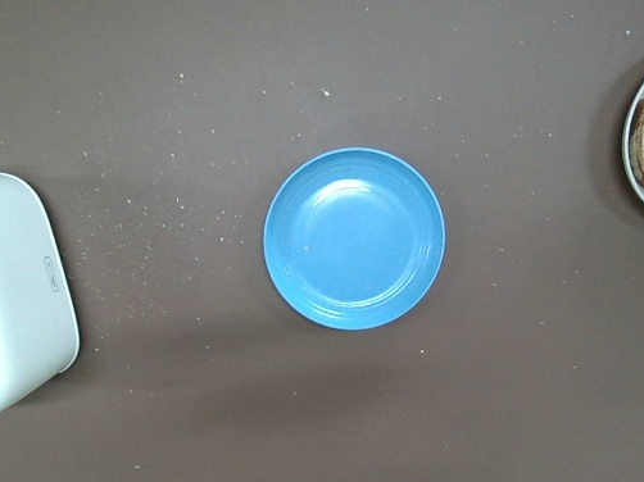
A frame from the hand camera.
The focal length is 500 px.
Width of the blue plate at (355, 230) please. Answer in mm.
I'd put it at 196 mm.
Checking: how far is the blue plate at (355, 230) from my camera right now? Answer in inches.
Close to 21.8 in.
